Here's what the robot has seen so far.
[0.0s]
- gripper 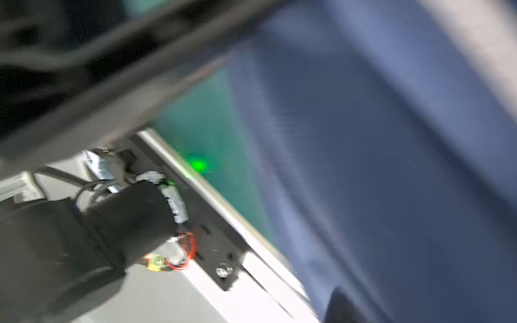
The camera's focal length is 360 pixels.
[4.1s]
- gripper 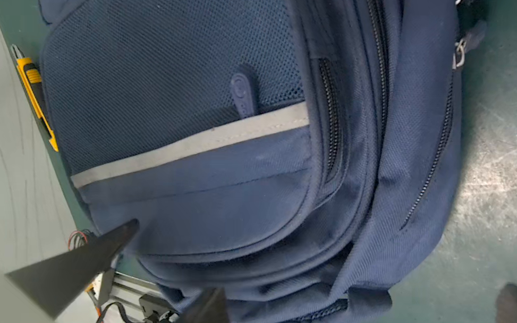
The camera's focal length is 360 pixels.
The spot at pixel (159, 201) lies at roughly 251 mm from the camera.
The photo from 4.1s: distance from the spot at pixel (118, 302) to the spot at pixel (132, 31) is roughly 585 mm
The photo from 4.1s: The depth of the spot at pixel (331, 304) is 224 mm.
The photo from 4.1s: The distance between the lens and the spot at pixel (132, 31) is 221 mm.
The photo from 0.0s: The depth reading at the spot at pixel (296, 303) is 337 mm.
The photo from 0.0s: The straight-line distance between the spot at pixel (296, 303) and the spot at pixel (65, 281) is 169 mm.
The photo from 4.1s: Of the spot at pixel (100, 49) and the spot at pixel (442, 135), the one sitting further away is the spot at pixel (100, 49).
